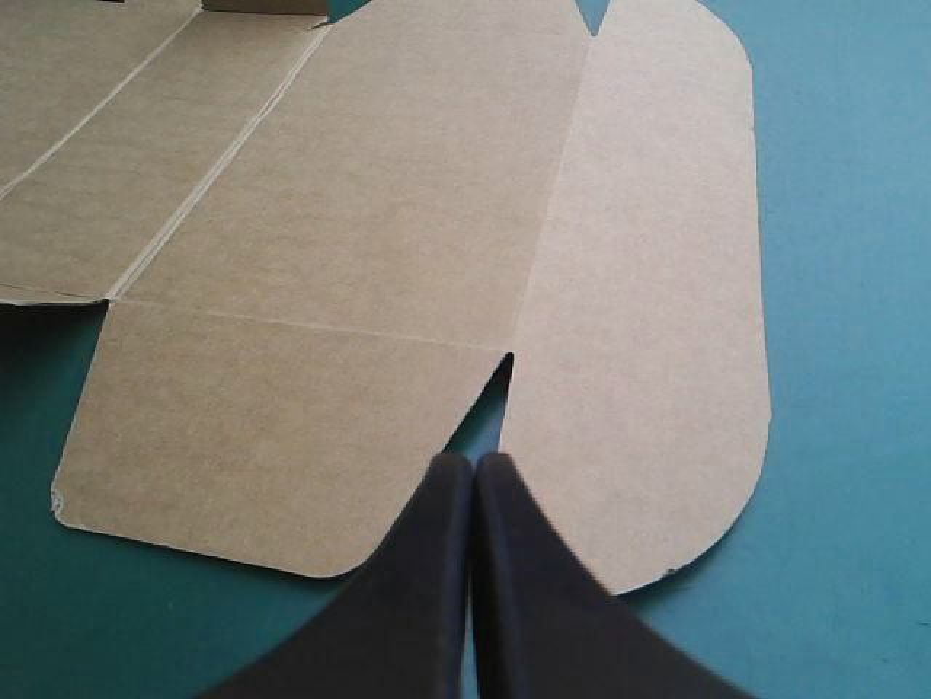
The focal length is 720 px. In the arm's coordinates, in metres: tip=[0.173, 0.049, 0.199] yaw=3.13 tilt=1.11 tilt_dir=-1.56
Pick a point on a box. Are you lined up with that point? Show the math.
Box: pixel (364, 217)
Spot straight below the gripper: below the image
Error right in the image ≈ -0.057 m
Error up in the image ≈ 0.219 m
Image right, in the arm's axes = (cos(yaw), sin(yaw)) = (cos(3.13), sin(3.13)) = (-1.000, 0.012)
Image up, in the arm's axes = (-sin(yaw), cos(yaw)) = (-0.012, -1.000)
Move = error right × image right + error up × image up = -0.057 × (-1.000, 0.012) + 0.219 × (-0.012, -1.000) = (0.054, -0.220) m
Target = tip + move = (0.173, 0.049) + (0.054, -0.220) = (0.227, -0.171) m
Length of the move = √(0.054² + (-0.220)²) = 0.227 m
Lined up (within 0.02 m)? 0.227 ≥ 0.02, so no
